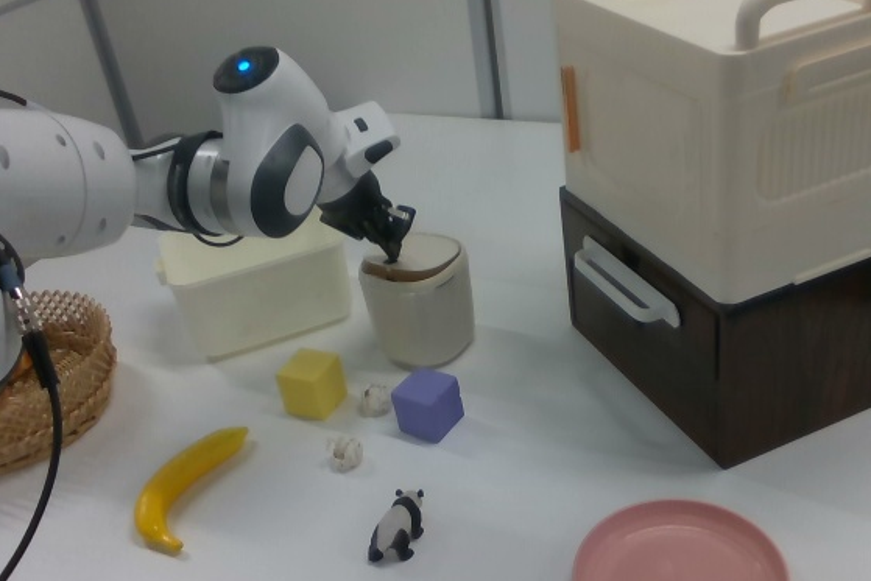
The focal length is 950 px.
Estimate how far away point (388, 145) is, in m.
1.02
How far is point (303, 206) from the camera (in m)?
0.93
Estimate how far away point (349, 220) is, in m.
1.08
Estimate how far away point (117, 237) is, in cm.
74.0
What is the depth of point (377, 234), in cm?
113.4
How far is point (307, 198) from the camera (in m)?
0.93
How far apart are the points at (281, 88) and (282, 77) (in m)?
0.01
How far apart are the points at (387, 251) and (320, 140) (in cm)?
25.0
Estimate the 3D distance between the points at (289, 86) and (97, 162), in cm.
26.0
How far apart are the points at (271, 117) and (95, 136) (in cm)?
22.2
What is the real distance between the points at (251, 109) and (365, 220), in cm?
24.5
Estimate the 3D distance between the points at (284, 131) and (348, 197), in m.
0.15
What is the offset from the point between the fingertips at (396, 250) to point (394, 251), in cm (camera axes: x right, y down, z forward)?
-0.1, 0.3, -1.5
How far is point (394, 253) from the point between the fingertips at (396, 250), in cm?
1.5
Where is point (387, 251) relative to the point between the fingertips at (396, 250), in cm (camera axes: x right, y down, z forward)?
-1.0, 0.3, -1.8
